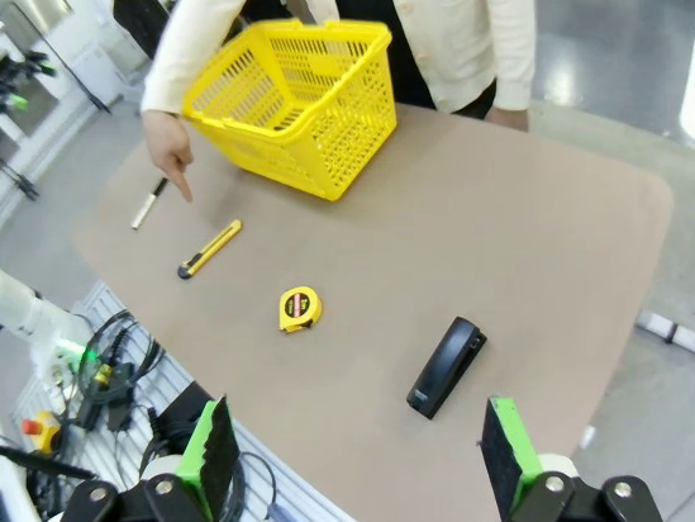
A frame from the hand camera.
Check which of the spot at <420, 477> and the spot at <129, 127> is farther from the camera. Answer in a sentence.
Answer:
The spot at <129, 127> is further.
Hey, which is nearer the camera, the spot at <472, 46> or the spot at <669, 137>? Tell me briefly.
Answer:
the spot at <472, 46>
is the spot at <601, 336> nearer to camera compared to the spot at <406, 365>
Answer:
Yes
From the viewpoint of this shot, is the spot at <662, 515> under 58 centimetres away?
Answer:
No
Give me the direct distance from the spot at <420, 477> to the spot at <669, 137>. Tell me briefly.
Answer:
Approximately 188.7 centimetres.
How far do you reckon the spot at <472, 46> is from the spot at <406, 365>? Tell me briefly.
Answer:
Approximately 58.5 centimetres.
